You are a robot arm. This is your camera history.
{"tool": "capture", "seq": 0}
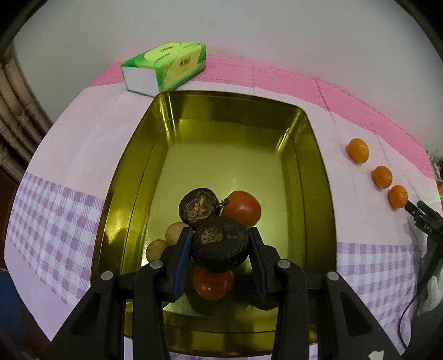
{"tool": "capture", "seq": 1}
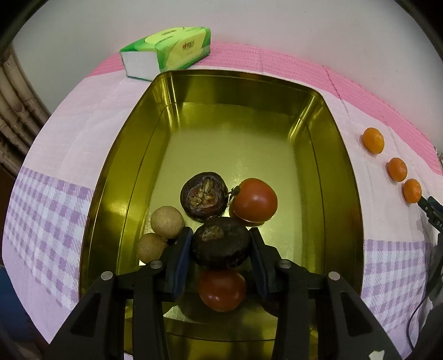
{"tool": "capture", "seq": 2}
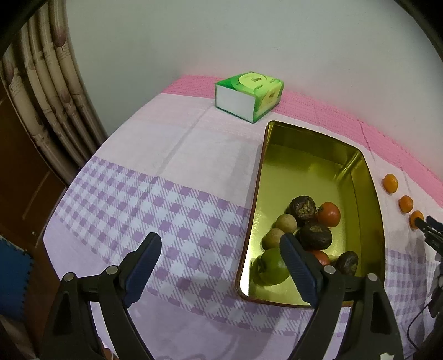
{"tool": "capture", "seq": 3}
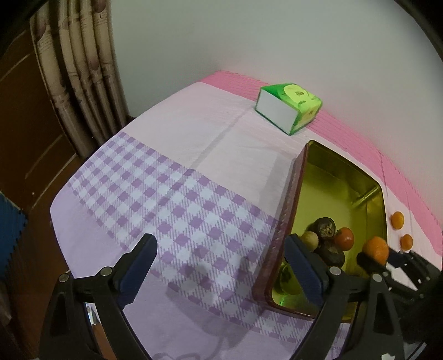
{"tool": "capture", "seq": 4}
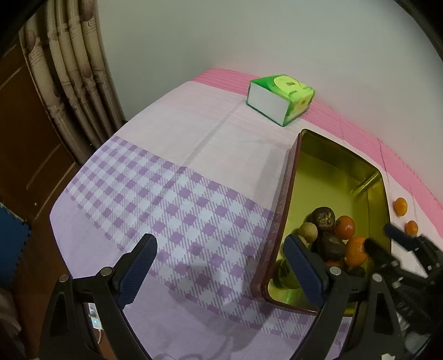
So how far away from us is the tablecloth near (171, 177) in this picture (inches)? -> 8.7
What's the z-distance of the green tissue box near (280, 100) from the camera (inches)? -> 10.4
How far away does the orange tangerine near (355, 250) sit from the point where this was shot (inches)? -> 5.9
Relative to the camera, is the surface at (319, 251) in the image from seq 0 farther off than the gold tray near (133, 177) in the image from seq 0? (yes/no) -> no
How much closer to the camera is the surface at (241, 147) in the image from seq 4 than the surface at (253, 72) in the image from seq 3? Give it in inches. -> 6.6
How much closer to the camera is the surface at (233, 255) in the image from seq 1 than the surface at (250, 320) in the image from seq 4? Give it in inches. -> 1.7
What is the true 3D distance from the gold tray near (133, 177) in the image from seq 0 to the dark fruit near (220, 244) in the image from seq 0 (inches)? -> 4.1
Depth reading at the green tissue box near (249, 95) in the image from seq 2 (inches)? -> 10.5
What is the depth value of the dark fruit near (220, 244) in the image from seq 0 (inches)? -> 4.0
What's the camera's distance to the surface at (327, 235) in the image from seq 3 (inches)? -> 7.1
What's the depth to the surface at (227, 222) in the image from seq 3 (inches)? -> 7.8
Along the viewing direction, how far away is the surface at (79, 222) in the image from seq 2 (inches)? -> 7.4
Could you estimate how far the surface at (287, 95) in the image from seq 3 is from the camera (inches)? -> 10.7
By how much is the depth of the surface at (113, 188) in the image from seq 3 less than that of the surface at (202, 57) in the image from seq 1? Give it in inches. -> 1.4
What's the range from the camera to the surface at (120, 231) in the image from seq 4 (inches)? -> 7.0
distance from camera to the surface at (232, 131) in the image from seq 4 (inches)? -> 10.9
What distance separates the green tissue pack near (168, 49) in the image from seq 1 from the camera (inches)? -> 6.7
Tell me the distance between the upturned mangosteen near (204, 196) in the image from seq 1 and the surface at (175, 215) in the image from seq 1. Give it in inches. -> 0.9
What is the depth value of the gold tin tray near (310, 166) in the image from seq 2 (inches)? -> 9.7
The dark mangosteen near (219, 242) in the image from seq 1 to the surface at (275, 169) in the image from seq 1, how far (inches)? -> 3.5
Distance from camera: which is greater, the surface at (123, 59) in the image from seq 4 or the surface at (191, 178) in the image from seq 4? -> surface at (123, 59) in the image from seq 4
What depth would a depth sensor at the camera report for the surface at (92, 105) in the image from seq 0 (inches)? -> 9.2
